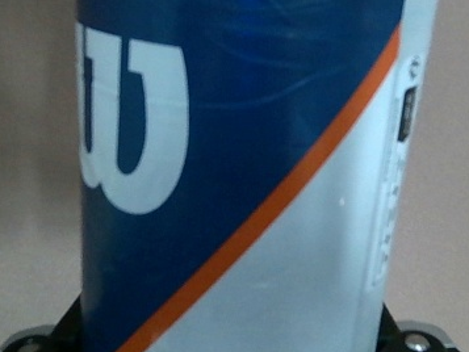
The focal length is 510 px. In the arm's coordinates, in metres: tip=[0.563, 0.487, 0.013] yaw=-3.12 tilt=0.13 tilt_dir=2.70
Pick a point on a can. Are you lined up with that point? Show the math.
Can: at (252, 44)
Where the gripper would land: (229, 266)
Error right in the picture: about 0.001 m
Error up in the picture: about 0.082 m
Picture right, in the arm's axes = (cos(yaw), sin(yaw)) = (cos(-3.12), sin(-3.12)) = (-1.000, -0.022)
Picture up, in the arm's axes = (-sin(yaw), cos(yaw)) = (0.022, -1.000)
Move = error right * picture right + error up * picture up = 0.001 * (-1.000, -0.022) + 0.082 * (0.022, -1.000) = (0.001, -0.082) m
Goal = tip + move = (0.563, 0.487) + (0.001, -0.082) = (0.564, 0.405) m
Length of the move = sqrt(0.001^2 + (-0.082)^2) = 0.082 m
Lined up (within 0.02 m)? 0.082 >= 0.02, so no
